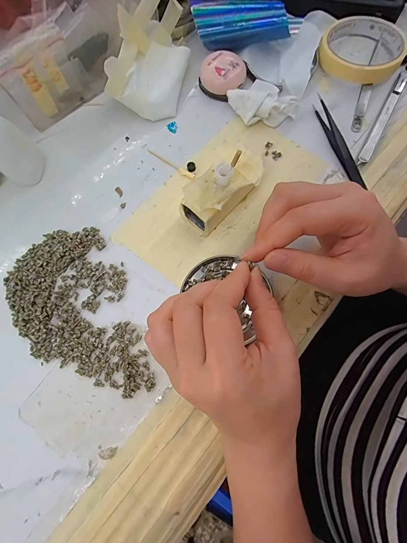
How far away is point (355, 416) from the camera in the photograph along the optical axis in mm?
280

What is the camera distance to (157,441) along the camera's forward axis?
20.8cm

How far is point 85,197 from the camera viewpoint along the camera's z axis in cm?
27.3

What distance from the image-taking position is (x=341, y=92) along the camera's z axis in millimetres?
294

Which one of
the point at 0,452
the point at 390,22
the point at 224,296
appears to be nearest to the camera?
the point at 224,296

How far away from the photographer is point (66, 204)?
10.68 inches

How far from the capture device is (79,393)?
224 millimetres

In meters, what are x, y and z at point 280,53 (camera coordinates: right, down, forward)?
(0.089, -0.250, 0.308)

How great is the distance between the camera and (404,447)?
19.9 cm

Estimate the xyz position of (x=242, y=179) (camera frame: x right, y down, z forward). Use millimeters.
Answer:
(34, -80, 235)

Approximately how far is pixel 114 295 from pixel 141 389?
83 mm

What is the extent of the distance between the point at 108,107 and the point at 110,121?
0.018 meters

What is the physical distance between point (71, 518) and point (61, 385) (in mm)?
95

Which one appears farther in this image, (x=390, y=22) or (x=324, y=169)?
(x=390, y=22)

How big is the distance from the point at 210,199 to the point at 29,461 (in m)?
0.258

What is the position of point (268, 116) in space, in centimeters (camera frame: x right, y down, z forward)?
(6.7, -16.1, 27.9)

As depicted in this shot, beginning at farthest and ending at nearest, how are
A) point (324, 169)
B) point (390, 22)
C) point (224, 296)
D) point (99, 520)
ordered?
point (390, 22), point (324, 169), point (99, 520), point (224, 296)

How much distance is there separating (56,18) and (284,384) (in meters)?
0.348

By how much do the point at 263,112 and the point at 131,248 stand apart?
0.636ft

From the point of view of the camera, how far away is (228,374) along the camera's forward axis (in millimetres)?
134

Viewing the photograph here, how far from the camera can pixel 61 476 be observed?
0.688 ft

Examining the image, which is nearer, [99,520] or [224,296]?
[224,296]
